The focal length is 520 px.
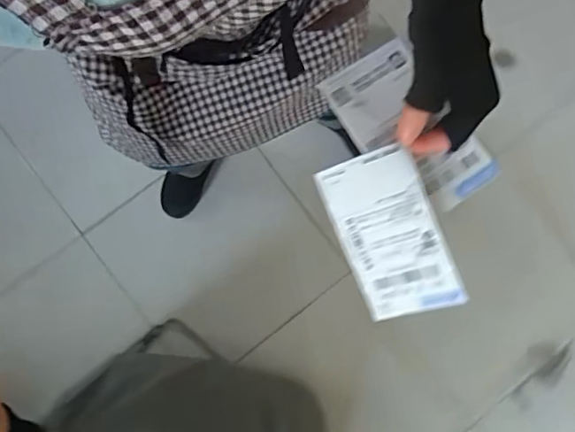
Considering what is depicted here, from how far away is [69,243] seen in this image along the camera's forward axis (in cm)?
127.3

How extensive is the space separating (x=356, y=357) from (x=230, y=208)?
50.7 centimetres

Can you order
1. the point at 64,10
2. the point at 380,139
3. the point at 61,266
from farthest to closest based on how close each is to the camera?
the point at 61,266
the point at 380,139
the point at 64,10

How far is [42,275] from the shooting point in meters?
1.20

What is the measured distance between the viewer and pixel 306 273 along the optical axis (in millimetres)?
1323

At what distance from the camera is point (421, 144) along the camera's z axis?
390 mm

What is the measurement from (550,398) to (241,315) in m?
0.84

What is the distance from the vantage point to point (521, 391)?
1.34 m

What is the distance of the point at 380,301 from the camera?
16.78 inches

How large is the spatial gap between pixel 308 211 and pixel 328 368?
40.0 centimetres

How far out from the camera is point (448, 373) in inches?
53.55

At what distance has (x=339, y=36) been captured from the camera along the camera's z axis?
0.69 m

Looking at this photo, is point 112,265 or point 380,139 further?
point 112,265

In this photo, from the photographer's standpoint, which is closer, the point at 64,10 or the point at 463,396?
the point at 64,10

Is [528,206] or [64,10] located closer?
[64,10]

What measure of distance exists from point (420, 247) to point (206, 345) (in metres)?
1.00

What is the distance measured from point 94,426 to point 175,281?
24.18 inches

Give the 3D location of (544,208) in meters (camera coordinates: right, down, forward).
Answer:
(0.687, -0.020, 1.395)

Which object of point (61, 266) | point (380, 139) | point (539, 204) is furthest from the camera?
point (539, 204)

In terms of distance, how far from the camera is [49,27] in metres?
0.26

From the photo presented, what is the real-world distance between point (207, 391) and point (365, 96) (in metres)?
0.75

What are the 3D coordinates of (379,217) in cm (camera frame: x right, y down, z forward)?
(7.2, 0.1, 40.5)

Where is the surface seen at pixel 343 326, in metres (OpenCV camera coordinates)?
(0.146, 0.286, 1.352)
